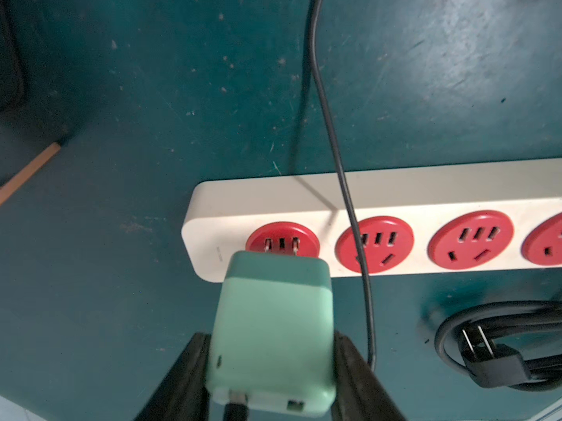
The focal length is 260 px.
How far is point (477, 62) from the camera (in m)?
0.107
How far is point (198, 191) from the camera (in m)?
0.135
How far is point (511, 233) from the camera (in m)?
0.121
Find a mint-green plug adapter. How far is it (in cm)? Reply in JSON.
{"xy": [271, 345], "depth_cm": 8.3}
